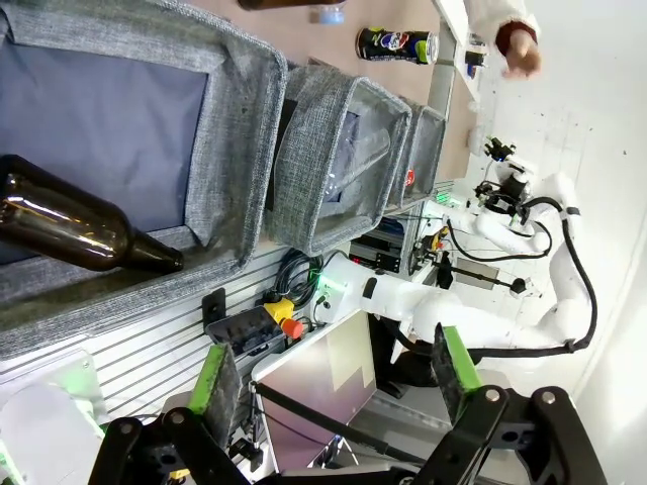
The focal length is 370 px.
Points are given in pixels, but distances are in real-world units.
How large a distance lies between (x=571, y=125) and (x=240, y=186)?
361.8 cm

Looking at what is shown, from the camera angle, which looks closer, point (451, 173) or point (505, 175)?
point (505, 175)

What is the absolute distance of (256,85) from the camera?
1.071ft

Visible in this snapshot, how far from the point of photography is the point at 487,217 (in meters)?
1.984

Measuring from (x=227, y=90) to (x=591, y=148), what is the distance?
365.6 centimetres

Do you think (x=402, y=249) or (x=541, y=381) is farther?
(x=541, y=381)

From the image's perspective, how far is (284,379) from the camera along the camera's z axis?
85.5 centimetres

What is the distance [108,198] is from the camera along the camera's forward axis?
272 millimetres

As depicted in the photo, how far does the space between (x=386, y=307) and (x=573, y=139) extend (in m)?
3.154

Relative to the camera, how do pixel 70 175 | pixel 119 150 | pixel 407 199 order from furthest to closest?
1. pixel 407 199
2. pixel 119 150
3. pixel 70 175

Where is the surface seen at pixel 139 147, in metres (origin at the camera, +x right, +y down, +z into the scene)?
(-0.160, -0.088, 0.282)

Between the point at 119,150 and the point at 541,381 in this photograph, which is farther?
the point at 541,381

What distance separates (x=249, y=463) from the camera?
2.420 ft

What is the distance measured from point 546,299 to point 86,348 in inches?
156.37

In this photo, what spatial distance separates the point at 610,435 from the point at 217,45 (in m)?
4.101

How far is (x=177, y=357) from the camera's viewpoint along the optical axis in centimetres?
60.5

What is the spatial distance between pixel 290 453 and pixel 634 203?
3639 mm

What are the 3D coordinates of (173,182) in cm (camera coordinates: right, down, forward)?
(-14.5, -6.4, 33.0)

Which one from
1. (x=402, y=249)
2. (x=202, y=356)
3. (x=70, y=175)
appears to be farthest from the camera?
(x=402, y=249)

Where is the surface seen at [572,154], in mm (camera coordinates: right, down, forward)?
(2388, -902, 2863)

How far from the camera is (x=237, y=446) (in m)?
0.751

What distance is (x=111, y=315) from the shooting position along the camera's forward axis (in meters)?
0.233

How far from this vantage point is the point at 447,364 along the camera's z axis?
4.60 inches
